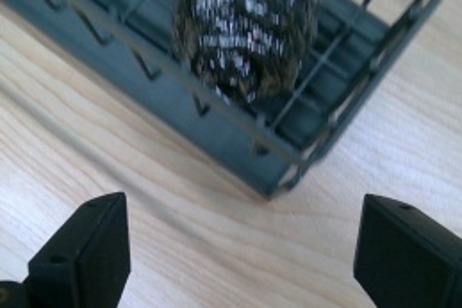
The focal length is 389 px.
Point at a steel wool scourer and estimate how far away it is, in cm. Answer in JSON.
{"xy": [244, 36], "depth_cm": 12.1}
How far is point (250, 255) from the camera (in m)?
0.207
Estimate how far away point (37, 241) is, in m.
0.213
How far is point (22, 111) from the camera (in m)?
0.217
